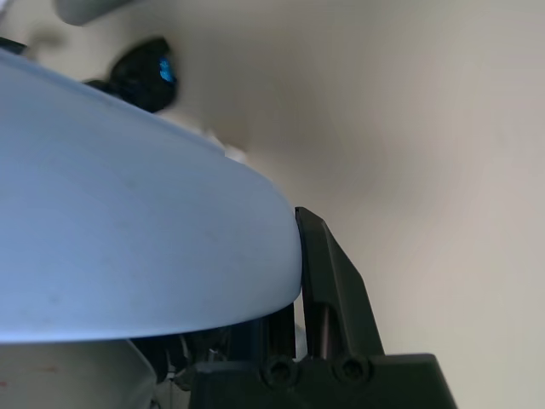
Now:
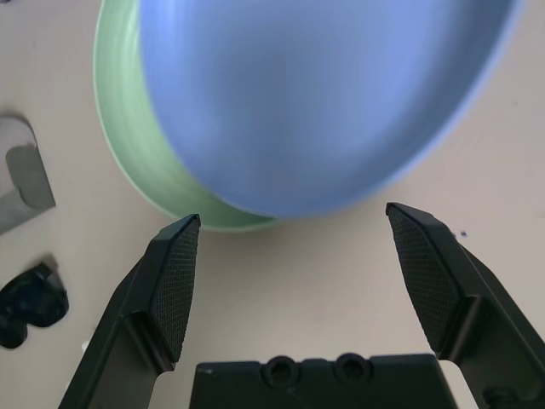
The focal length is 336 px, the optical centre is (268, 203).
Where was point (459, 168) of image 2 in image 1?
out of view
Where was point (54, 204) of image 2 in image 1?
out of view
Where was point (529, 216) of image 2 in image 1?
out of view
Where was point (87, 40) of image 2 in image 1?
out of view
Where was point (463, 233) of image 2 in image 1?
out of view
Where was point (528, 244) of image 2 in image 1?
out of view
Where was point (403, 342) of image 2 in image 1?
out of view
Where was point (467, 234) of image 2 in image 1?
out of view
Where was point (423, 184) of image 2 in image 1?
out of view
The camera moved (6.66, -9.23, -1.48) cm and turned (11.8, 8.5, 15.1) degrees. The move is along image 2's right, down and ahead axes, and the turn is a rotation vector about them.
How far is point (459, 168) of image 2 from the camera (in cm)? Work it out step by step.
In image 1: out of view, so can't triangulate
Estimated depth ≈ 17.5 cm
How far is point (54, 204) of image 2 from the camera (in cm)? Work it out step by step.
In image 1: out of view, so can't triangulate
Estimated depth ≈ 28.2 cm
